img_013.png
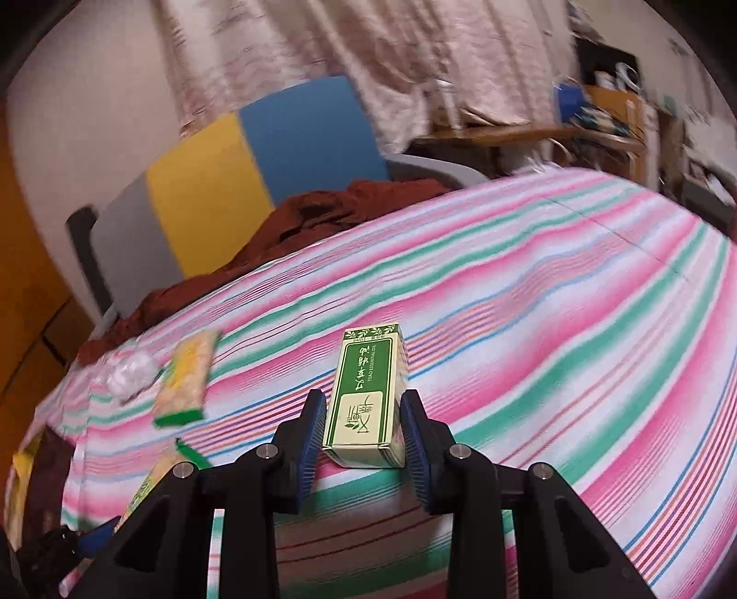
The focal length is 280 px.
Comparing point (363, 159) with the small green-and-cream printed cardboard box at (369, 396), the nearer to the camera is the small green-and-cream printed cardboard box at (369, 396).
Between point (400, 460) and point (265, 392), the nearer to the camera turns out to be point (400, 460).
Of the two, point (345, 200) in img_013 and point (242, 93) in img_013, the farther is point (242, 93) in img_013.
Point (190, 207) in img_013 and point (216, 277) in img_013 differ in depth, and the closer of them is point (216, 277) in img_013.
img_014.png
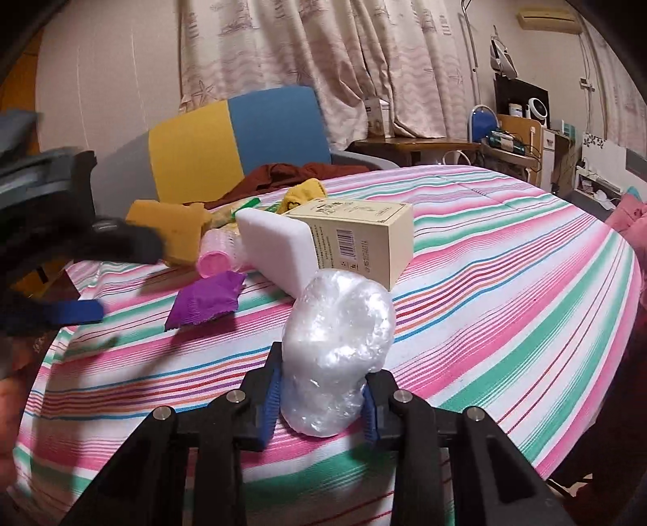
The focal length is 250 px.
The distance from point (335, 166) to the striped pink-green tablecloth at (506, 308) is 0.659 m.
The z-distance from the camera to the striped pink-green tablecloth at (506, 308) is 0.132 m.
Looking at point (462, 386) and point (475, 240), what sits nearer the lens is point (462, 386).
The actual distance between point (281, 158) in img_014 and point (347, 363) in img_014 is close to 0.999 m.
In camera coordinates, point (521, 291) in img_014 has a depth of 0.140 m.
